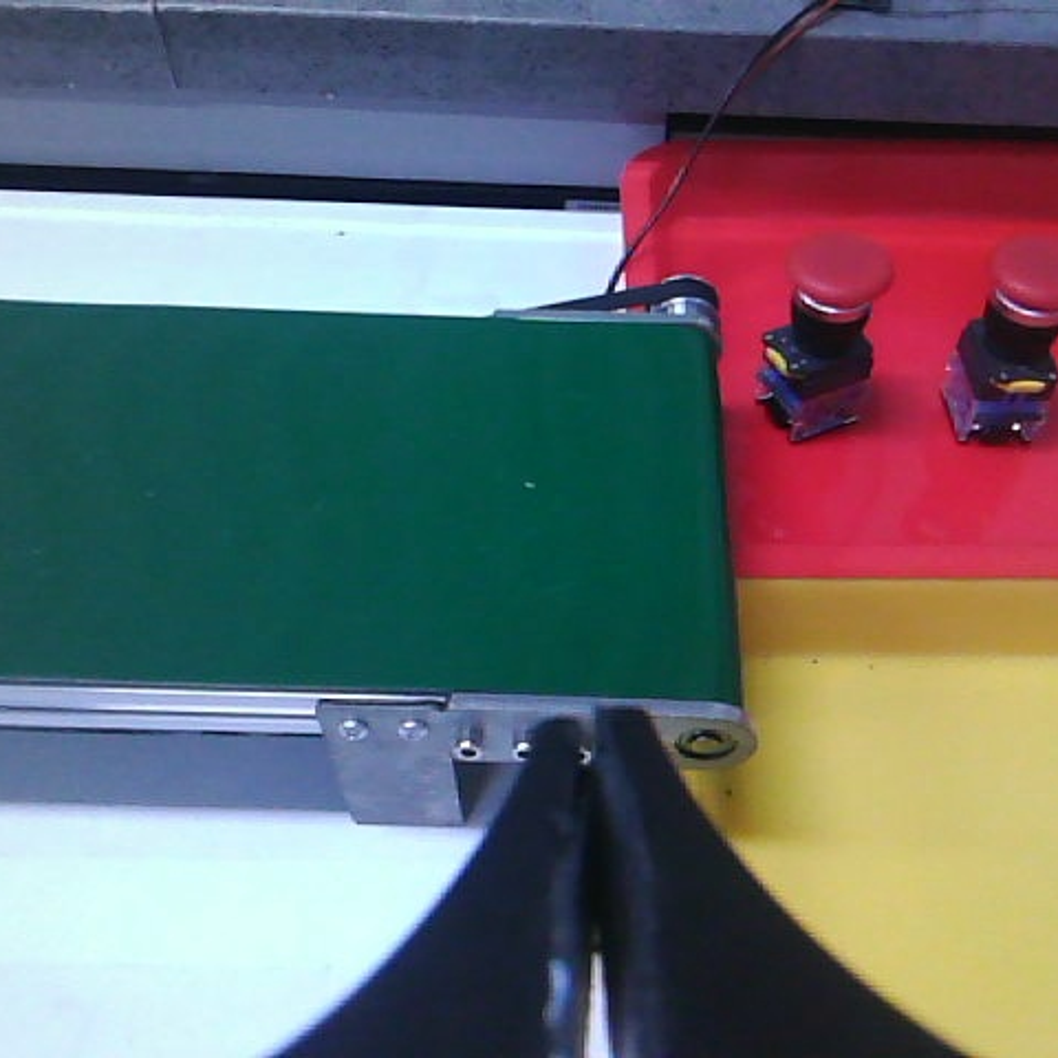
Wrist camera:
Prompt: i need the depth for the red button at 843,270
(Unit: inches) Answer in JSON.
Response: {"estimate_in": 15.0}

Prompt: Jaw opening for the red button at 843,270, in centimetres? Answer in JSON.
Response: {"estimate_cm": 3.6}

